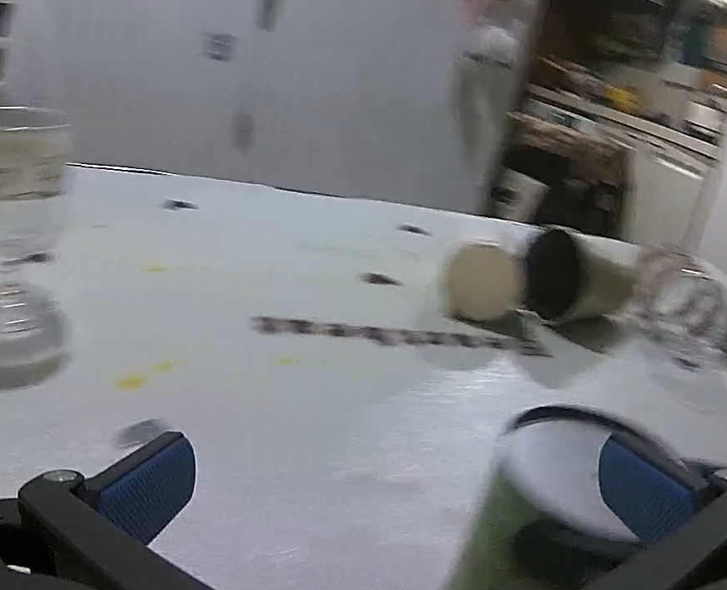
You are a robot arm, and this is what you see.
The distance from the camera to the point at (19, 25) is 106 centimeters.
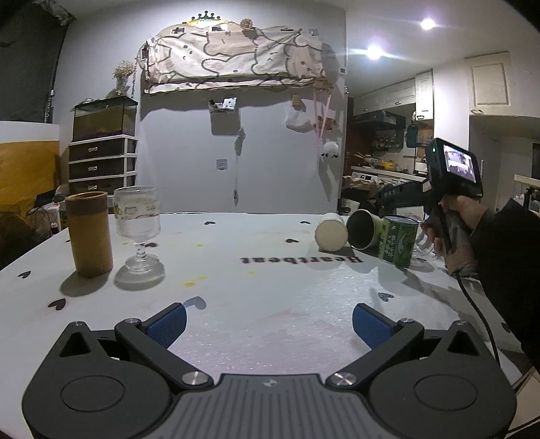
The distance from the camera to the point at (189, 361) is 20 centimeters.
